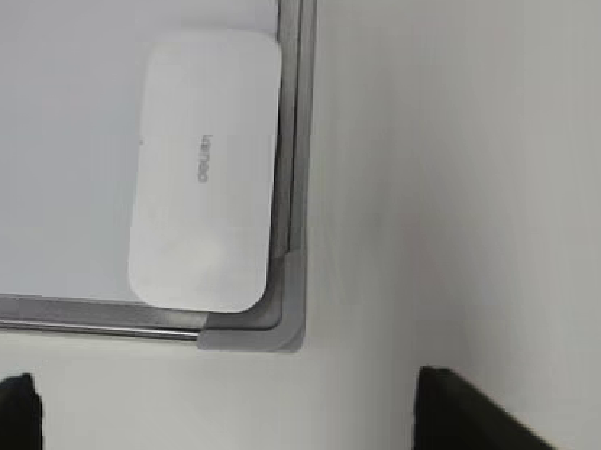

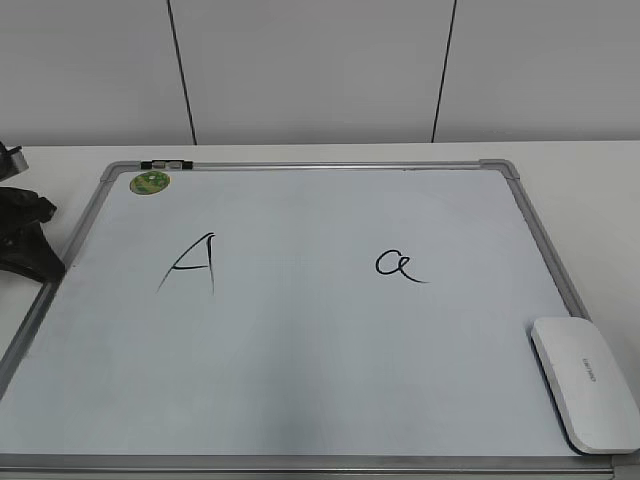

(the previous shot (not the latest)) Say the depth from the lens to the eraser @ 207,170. 310 millimetres.
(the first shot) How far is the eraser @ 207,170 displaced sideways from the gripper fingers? Left 3 millimetres.
